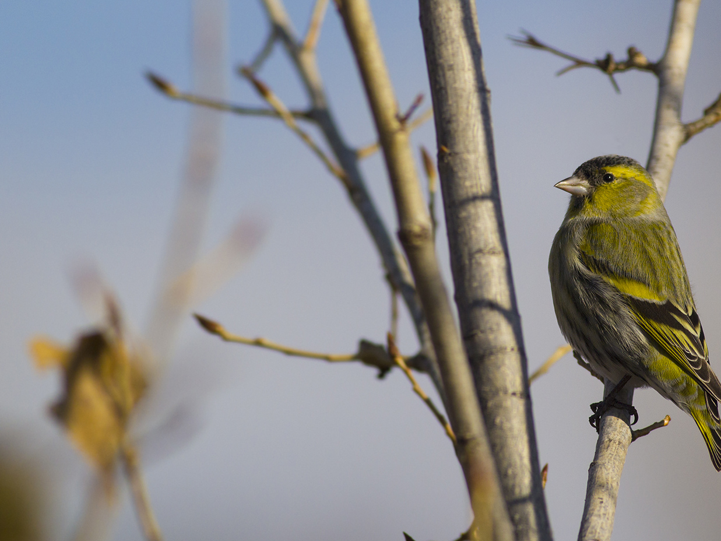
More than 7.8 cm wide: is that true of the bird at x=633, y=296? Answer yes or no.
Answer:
no
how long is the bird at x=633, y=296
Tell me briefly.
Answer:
About 12.4 cm.
